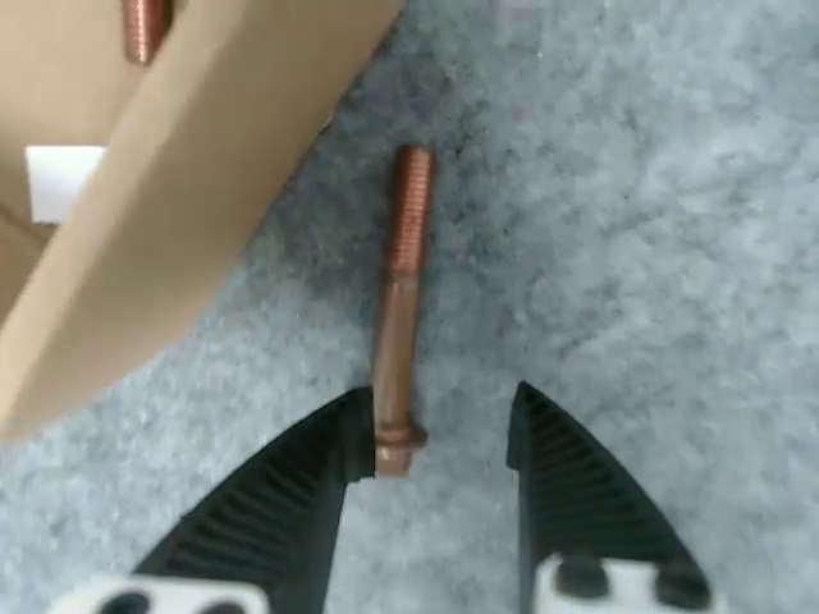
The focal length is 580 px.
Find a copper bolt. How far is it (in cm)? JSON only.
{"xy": [398, 308], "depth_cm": 13.2}
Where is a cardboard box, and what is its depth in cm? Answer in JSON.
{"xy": [179, 193], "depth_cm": 8.9}
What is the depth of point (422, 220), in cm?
13.1
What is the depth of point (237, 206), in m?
0.118
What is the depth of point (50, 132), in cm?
14.2
